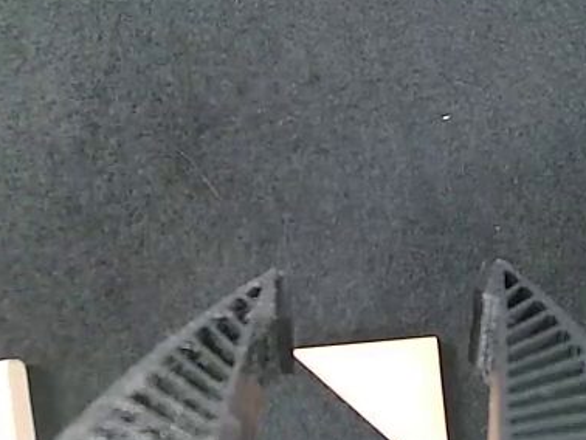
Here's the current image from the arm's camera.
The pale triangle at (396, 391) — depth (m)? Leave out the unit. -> 0.167
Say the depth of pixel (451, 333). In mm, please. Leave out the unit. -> 169
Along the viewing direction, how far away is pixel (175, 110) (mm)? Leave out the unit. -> 192
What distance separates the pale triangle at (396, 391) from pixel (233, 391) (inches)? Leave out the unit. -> 3.0
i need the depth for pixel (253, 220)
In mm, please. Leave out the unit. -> 183
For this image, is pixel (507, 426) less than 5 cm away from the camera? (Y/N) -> N
